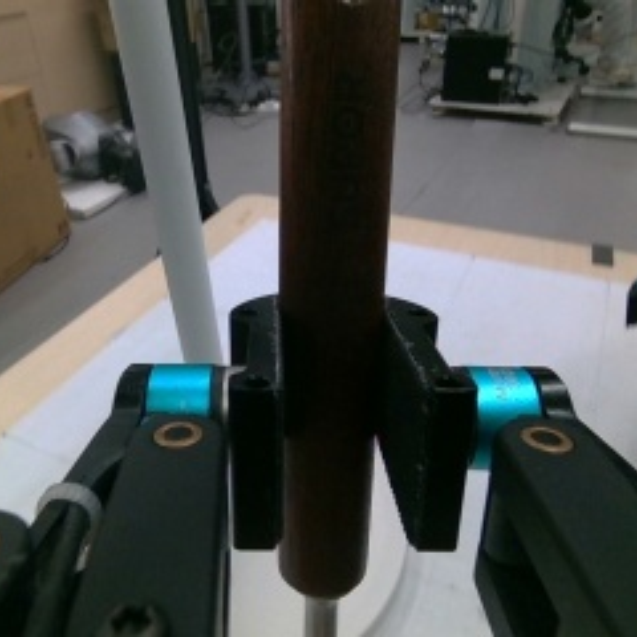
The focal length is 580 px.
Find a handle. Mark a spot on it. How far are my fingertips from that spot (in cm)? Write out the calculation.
Where the fingertips would meet: at (323, 356), depth ≈ 11.4 cm
Handle: at (335, 290), depth ≈ 8.8 cm
Ahead = object depth − fingertip depth = 8.8 − 11.4 = -2.6 cm
Right of the fingertips ≈ 0.0 cm
Down from the fingertips ≈ -1.2 cm
Straight-line distance = √(ahead² + right² + down²) = √((-2.6)² + 0.0² + (-1.2)²) = 2.9 cm
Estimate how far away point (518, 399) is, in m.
0.079
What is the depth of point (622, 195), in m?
2.256
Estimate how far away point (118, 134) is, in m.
2.587
